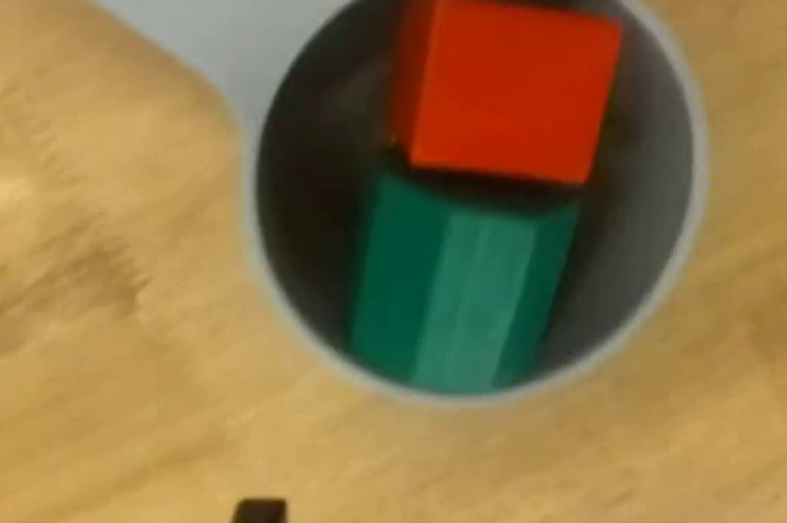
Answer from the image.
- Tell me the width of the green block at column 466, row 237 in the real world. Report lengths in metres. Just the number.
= 0.038
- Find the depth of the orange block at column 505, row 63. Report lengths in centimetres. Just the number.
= 18.6
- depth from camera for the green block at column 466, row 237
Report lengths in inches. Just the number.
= 7.6
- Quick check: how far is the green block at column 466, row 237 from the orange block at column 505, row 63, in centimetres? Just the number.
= 3.1
